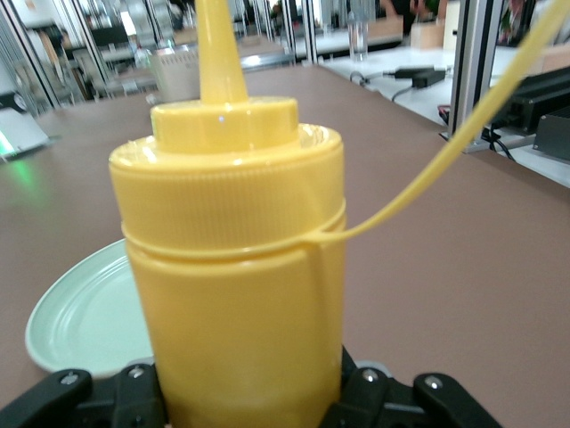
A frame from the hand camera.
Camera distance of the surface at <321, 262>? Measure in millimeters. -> approx. 85 mm
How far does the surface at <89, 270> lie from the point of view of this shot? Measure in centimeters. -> approx. 37.3 cm
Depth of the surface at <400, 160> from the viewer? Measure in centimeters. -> approx. 55.0 cm
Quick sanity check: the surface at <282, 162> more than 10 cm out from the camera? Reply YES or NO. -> NO
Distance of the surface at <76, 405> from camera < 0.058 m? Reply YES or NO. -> NO
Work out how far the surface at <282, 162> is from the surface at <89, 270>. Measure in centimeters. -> approx. 37.5 cm
